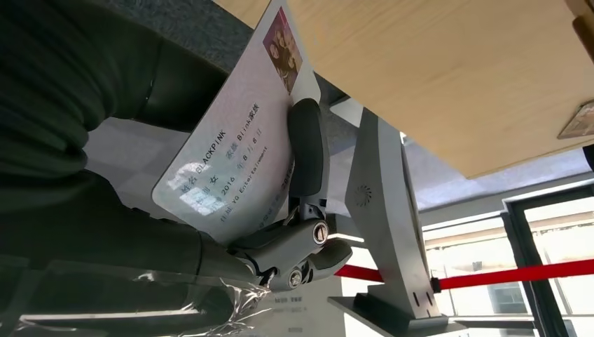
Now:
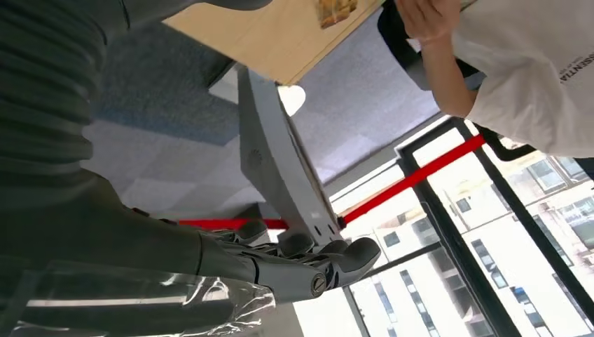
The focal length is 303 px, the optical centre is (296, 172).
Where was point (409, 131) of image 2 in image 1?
[528, 186]
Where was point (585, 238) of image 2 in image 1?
out of view
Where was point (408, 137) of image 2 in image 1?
[525, 192]
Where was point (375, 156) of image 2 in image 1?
[477, 201]
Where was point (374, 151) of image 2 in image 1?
[478, 196]
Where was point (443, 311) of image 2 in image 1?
out of view
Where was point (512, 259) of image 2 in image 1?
out of view
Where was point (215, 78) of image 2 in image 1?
[338, 99]
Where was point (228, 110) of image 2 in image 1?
[340, 128]
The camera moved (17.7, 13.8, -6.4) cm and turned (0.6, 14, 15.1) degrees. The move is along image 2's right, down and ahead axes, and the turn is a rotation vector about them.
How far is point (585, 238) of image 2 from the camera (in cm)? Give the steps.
Match in image 1: out of view, so can't triangulate
Estimated depth ≈ 268.1 cm
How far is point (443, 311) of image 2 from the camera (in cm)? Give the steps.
Match in image 1: out of view, so can't triangulate
Estimated depth ≈ 321.3 cm
